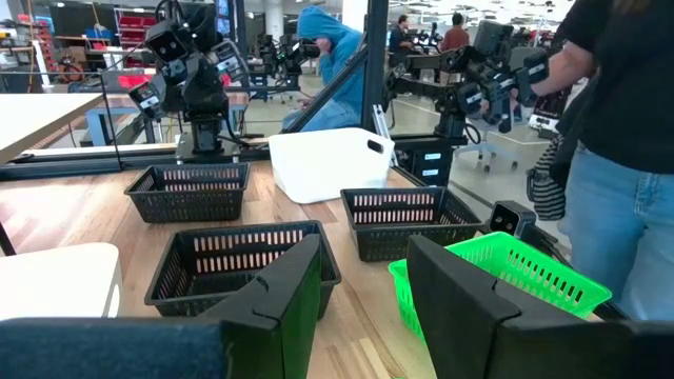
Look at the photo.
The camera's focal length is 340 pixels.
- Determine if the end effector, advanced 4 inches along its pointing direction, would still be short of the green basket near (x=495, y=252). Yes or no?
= yes
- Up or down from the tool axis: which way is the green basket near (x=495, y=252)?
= down
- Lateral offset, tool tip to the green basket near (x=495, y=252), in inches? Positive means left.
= -6.1
